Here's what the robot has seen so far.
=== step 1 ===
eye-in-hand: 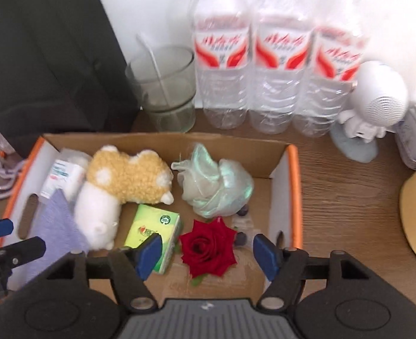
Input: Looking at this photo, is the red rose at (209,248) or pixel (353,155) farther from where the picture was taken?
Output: pixel (353,155)
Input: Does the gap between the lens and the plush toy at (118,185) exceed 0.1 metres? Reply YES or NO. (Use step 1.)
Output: YES
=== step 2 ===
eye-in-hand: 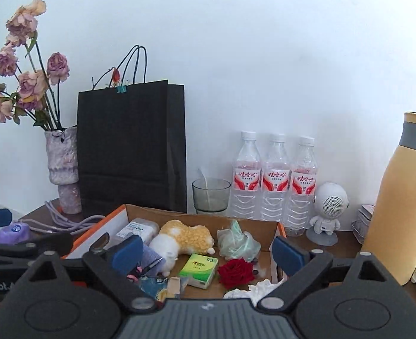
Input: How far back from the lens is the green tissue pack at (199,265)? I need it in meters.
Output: 0.340 metres
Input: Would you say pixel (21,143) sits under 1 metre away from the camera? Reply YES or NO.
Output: YES
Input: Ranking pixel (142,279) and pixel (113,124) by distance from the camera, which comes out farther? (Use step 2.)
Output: pixel (113,124)
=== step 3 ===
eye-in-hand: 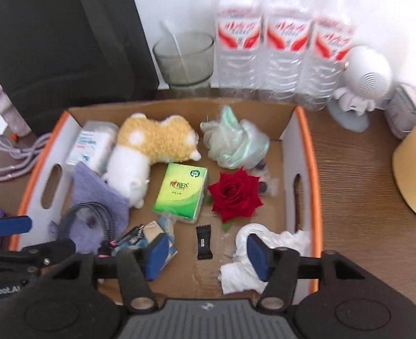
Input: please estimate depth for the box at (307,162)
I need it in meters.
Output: 0.205 metres
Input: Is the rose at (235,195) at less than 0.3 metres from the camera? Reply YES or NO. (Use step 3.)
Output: YES
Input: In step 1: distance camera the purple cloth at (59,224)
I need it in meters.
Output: 0.209 metres
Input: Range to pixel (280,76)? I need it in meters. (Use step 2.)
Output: 0.440 metres
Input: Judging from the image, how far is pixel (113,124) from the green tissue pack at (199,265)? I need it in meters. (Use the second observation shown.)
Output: 0.330 metres
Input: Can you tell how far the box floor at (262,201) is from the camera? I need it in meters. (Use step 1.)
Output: 0.243 metres
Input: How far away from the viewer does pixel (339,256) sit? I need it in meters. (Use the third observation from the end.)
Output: 0.077 metres
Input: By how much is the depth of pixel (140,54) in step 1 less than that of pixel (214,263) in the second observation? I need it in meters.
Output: 0.092 metres
